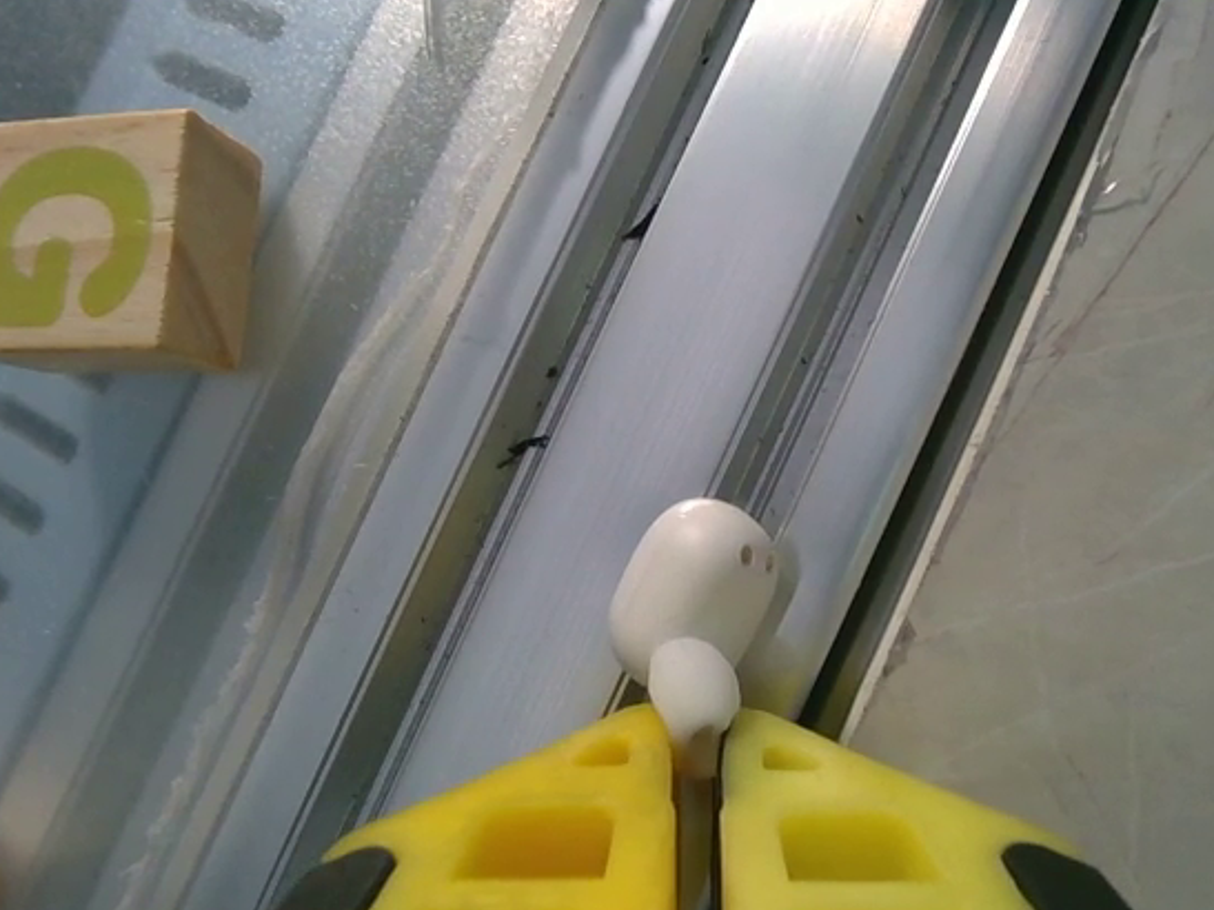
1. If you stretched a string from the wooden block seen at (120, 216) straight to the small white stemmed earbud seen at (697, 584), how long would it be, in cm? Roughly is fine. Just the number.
8
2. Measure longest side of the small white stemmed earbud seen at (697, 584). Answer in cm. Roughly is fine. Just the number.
2
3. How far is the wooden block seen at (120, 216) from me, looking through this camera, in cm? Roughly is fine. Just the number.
10
